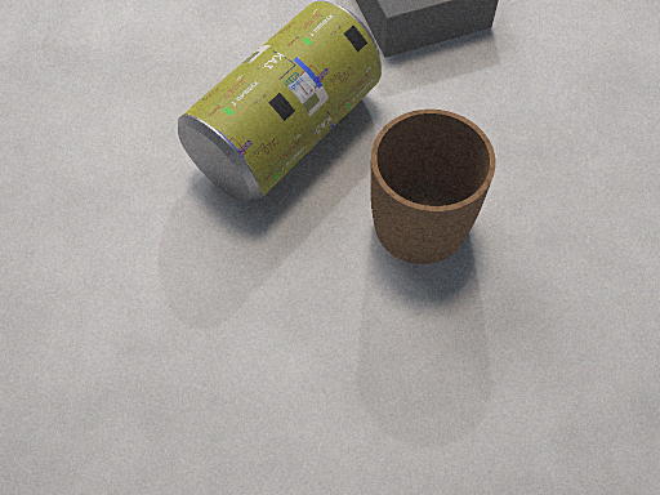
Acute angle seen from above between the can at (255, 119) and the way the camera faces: 44°
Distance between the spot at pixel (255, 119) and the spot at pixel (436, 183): 12 centimetres
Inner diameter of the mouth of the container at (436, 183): 6 centimetres
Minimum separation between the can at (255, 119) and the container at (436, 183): 4 centimetres
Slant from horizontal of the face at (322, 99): 60°
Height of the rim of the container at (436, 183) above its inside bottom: 6 centimetres
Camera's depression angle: 63°
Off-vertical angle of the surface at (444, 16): 0°
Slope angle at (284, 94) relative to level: 29°
